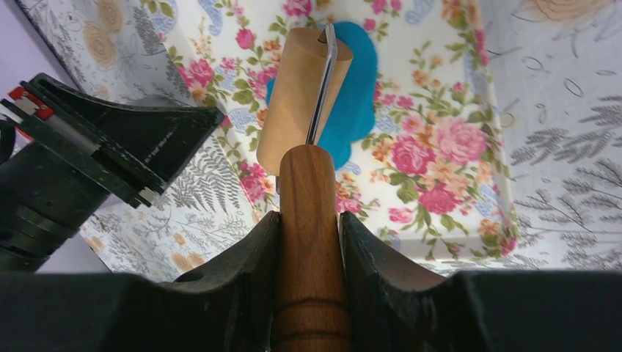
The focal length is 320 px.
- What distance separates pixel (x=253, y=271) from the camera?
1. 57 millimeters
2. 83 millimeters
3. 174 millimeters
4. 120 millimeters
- 2. 83 millimeters
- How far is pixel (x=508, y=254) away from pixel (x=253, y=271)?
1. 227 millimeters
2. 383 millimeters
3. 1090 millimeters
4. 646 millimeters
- 1. 227 millimeters
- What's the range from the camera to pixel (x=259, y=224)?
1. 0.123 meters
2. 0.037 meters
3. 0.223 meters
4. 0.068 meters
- 1. 0.123 meters
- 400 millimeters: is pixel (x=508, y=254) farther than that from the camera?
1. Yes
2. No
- 2. No
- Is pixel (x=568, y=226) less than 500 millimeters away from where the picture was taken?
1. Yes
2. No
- 1. Yes
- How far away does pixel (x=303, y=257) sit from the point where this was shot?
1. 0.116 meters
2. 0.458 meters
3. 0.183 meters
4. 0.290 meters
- 1. 0.116 meters
